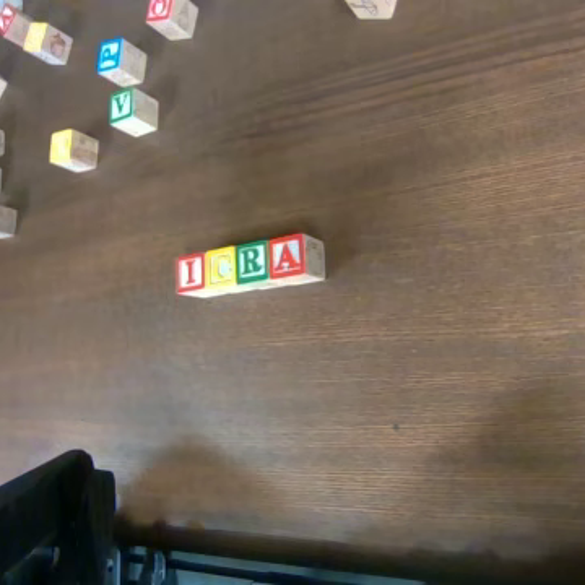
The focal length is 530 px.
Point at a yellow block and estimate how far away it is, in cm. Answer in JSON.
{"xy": [221, 278], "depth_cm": 40.3}
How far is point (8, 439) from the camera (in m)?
0.533
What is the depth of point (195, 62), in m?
0.492
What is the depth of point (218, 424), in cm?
42.1
